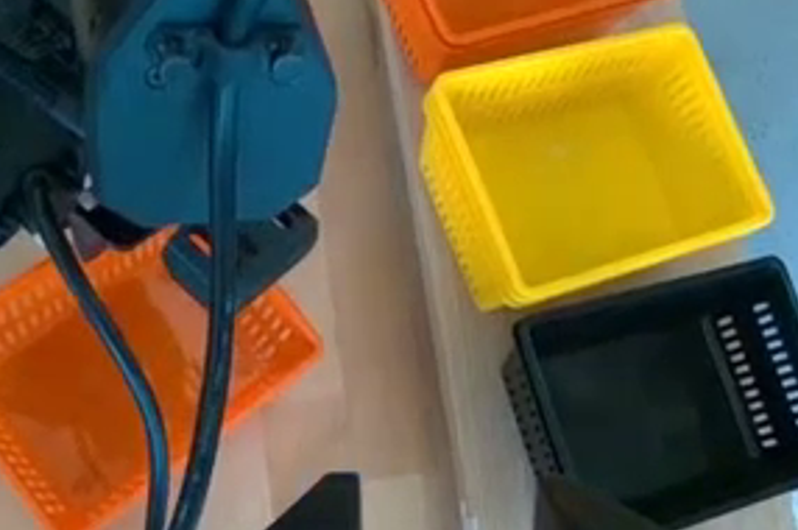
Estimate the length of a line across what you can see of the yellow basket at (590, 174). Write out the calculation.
Physical span ≈ 15.8 cm
Edges: (437, 206), (726, 111)
Span in the image = √((726 - 437)² + (206 - 111)²) = 304 px
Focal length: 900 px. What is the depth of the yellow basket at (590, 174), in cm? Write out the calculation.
Depth = focal length × physical span / span in the image = 900 × 15.8 / 304 = 46.8 cm
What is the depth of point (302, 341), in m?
0.443
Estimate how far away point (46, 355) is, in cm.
46.1
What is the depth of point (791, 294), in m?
0.455
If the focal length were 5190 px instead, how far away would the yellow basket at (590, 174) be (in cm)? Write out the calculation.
Depth = focal length × physical span / span in the image = 5190 × 15.8 / 304 = 269.7 cm
